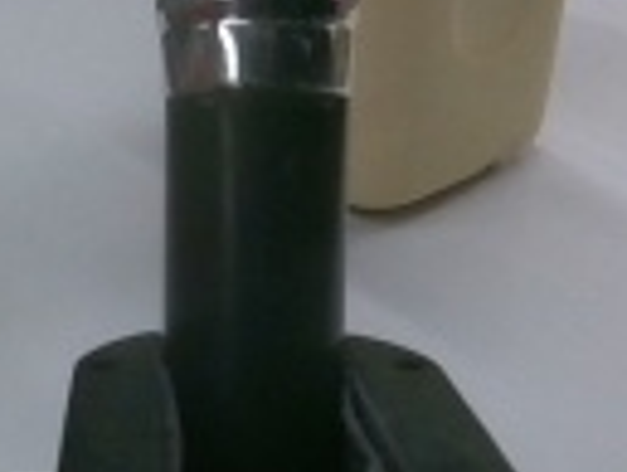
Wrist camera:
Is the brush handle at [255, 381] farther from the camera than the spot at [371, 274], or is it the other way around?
spot at [371, 274]
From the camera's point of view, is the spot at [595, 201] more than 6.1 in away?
yep
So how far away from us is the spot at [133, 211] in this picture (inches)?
13.3
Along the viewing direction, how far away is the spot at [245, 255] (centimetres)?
7.7
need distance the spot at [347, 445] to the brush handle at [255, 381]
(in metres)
0.010
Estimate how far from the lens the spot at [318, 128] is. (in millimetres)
79
